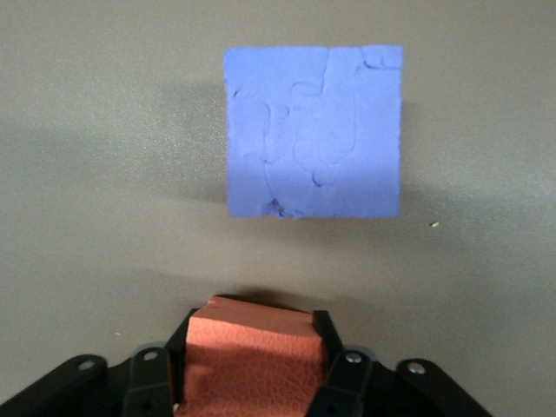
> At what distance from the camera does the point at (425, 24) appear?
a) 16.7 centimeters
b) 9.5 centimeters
a)
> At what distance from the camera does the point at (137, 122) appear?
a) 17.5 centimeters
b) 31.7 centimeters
a)
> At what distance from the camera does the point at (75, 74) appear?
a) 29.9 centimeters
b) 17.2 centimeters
b)
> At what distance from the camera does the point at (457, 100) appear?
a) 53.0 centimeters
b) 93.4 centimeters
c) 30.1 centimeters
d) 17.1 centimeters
d)
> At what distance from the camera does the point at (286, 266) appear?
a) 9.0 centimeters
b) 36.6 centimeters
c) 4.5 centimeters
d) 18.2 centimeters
d)
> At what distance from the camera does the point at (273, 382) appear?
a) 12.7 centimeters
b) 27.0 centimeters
a)
